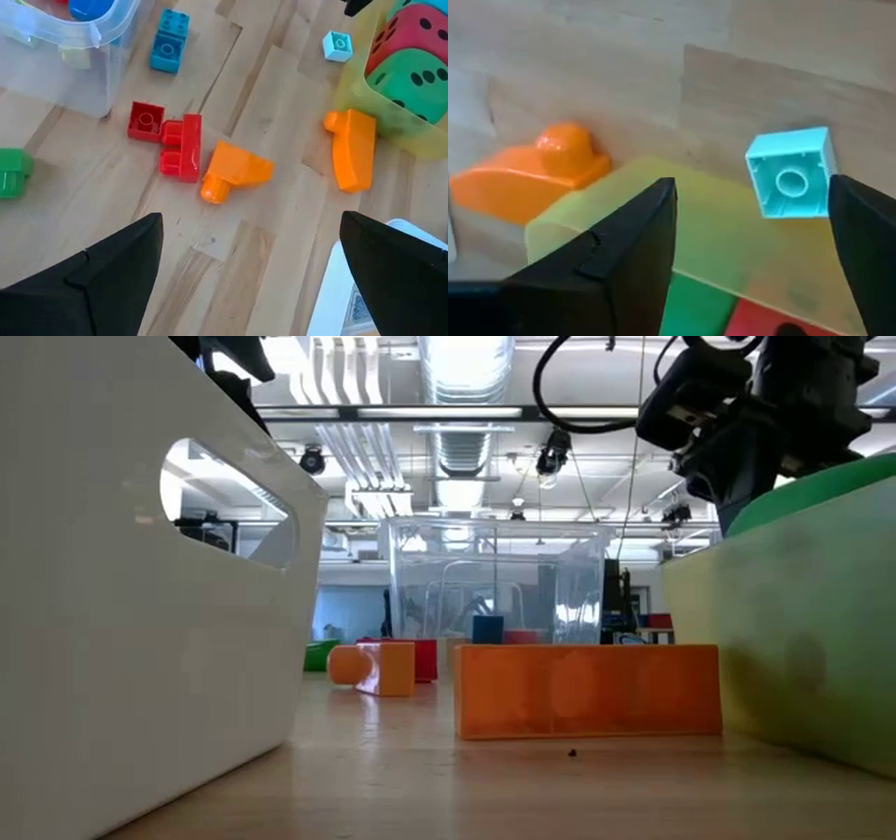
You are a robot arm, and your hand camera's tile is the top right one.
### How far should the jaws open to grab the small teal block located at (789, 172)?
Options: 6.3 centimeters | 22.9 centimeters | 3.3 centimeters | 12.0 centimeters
3.3 centimeters

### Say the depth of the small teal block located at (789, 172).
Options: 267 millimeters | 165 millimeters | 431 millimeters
165 millimeters

